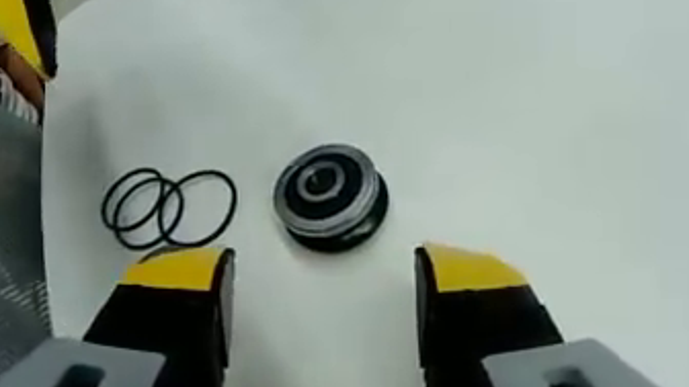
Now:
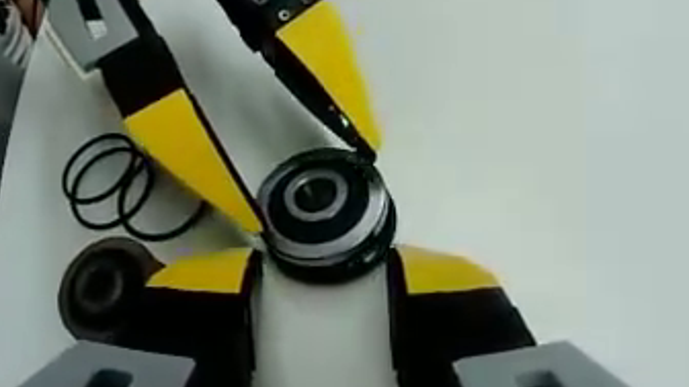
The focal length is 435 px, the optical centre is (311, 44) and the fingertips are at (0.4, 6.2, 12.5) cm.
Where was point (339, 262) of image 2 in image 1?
[340, 233]
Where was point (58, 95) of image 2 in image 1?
[80, 137]
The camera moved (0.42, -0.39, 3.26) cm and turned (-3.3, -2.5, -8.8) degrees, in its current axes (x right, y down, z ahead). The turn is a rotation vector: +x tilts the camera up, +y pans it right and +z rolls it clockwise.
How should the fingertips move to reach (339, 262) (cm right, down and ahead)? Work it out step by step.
Match in image 1: (340, 233)
Lens distortion: too large to triangulate
Depth by eye ≈ 11.1 cm
Right of the camera ≈ 0.8 cm
Down from the camera ≈ 6.1 cm
Offset = (right, down, depth) - fingertips = (0.8, 6.1, 11.1) - (0.4, 6.2, 12.5) = (0.4, -0.1, -1.4) cm
Would closing now pinch that exact spot? yes
